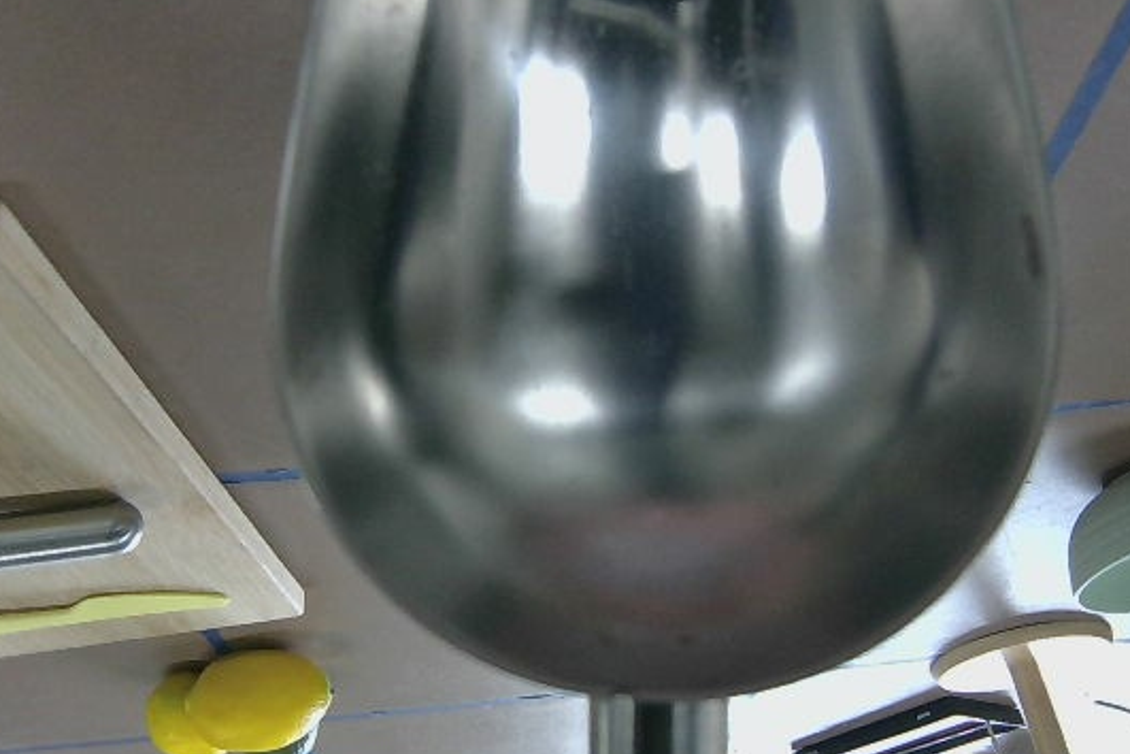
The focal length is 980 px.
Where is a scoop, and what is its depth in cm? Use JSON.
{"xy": [665, 286], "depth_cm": 9.0}
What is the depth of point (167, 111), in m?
0.289
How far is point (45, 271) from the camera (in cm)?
32.9
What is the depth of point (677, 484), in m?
0.094
